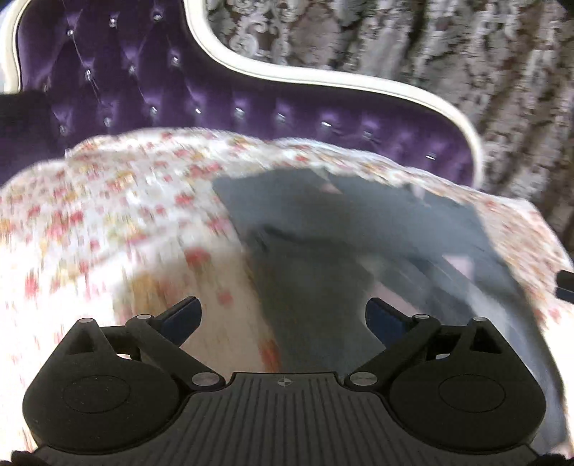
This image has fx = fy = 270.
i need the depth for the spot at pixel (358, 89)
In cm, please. Roughly 49.1 centimetres from the viewpoint.
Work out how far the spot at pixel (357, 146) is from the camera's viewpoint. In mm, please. The depth is 536 millimetres.
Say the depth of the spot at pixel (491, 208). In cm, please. Somewhere near 48.7 centimetres.
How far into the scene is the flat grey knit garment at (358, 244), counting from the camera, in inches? Estimated at 10.9 inches.
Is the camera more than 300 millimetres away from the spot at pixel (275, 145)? Yes.
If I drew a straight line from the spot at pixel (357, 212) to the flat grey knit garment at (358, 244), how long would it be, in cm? Around 6.6 centimetres, point to point.
